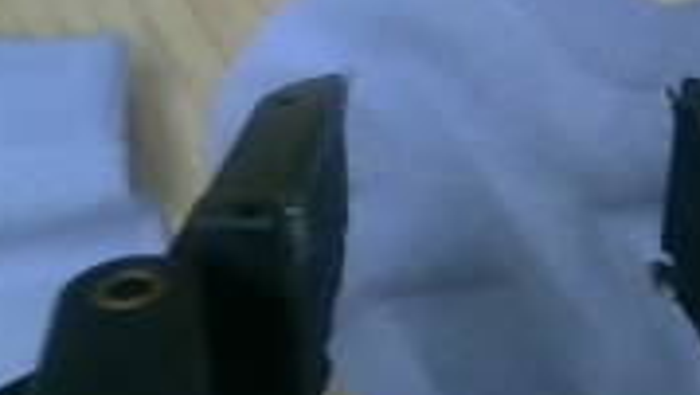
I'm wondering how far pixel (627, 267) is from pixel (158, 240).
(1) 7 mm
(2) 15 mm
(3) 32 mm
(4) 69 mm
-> 4
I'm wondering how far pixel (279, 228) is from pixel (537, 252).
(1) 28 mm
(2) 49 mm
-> 2
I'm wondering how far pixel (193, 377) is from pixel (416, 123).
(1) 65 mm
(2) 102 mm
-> 1
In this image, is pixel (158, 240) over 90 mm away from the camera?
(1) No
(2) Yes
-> 2
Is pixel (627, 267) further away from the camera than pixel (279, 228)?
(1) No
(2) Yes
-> 2
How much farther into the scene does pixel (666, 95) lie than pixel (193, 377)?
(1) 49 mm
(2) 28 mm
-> 1
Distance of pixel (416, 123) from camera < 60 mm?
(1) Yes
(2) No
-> 2
